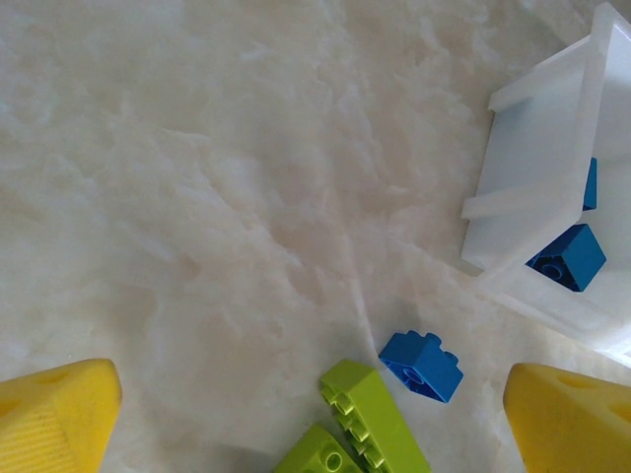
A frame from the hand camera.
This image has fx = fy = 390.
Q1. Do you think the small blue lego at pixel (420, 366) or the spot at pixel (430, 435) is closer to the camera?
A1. The small blue lego at pixel (420, 366)

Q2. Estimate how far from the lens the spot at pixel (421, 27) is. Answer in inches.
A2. Approximately 10.7 in

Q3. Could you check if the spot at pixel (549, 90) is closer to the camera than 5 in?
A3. No

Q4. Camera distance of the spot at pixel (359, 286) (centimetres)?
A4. Approximately 22.8 cm

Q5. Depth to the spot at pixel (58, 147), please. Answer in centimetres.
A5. Approximately 17.4 cm

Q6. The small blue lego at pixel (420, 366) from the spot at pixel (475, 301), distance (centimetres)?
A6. Approximately 8.6 cm

